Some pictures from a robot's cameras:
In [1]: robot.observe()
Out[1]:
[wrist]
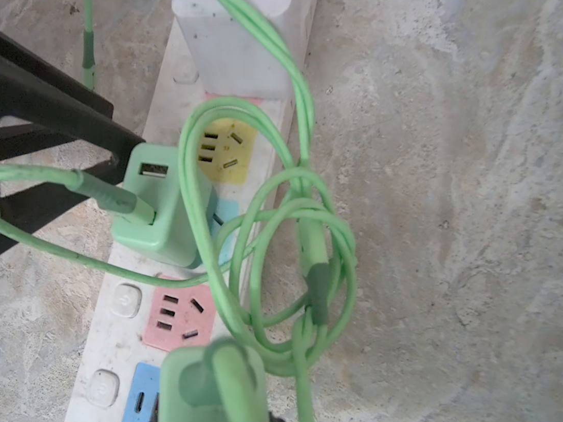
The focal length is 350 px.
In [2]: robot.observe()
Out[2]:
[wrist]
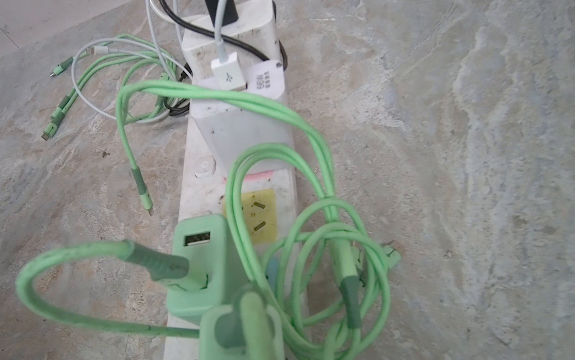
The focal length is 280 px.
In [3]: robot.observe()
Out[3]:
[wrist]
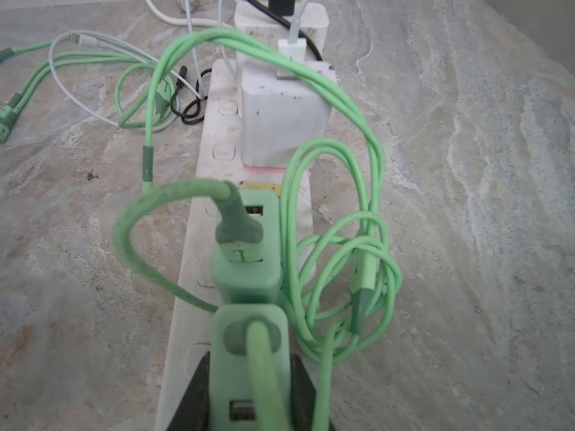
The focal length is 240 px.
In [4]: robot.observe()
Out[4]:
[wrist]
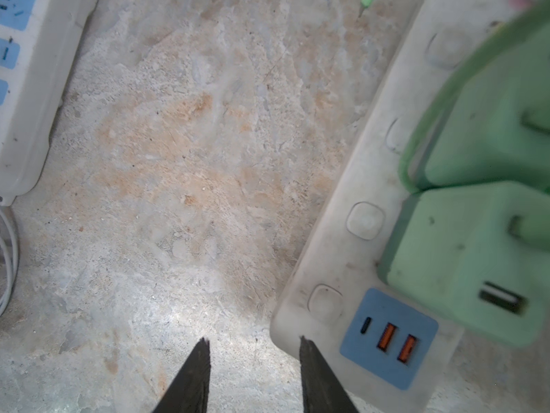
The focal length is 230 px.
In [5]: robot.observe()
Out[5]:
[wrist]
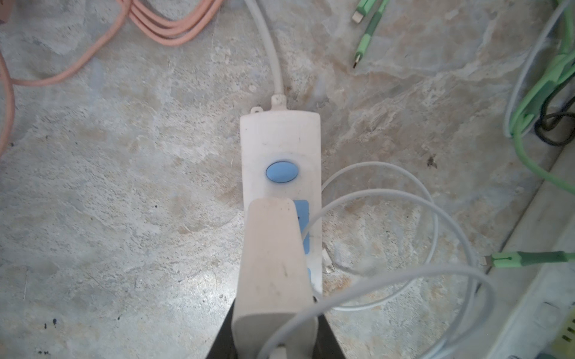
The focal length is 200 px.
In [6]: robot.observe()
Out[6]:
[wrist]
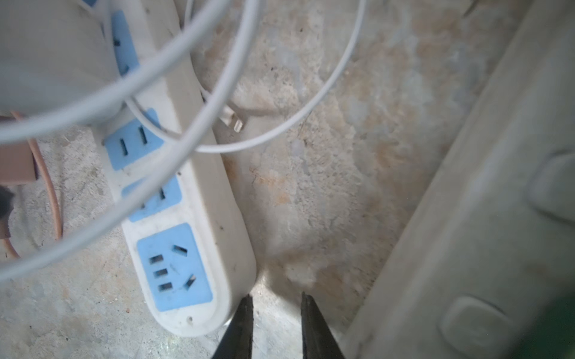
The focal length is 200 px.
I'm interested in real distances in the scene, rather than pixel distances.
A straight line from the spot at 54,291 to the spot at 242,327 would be 8.0 inches long.
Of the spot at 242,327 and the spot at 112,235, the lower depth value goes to the spot at 242,327.
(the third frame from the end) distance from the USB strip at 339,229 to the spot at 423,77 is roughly 3.1 inches
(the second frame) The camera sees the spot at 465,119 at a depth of 8.7 inches.
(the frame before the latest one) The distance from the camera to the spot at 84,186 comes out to 6.0 inches.
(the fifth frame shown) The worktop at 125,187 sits 6.1 inches from the camera.
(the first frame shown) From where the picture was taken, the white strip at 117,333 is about 6.4 inches away.
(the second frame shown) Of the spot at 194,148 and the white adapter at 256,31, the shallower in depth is the white adapter at 256,31.
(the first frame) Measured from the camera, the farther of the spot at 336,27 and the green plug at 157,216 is the spot at 336,27.
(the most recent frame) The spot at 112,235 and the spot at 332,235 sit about 5.9 inches from each other.
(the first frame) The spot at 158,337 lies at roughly 6.3 inches from the camera.
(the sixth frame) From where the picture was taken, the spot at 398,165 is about 3.4 inches away.
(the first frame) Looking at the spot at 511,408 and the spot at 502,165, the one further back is the spot at 502,165.
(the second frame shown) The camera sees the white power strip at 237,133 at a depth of 6.1 inches.
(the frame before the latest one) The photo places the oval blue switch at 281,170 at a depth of 4.9 inches.
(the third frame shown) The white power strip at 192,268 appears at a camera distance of 5.0 inches.
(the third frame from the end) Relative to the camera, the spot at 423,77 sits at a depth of 4.8 inches.
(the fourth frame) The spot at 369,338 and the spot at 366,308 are 0.5 inches apart.
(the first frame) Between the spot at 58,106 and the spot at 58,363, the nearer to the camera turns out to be the spot at 58,106.
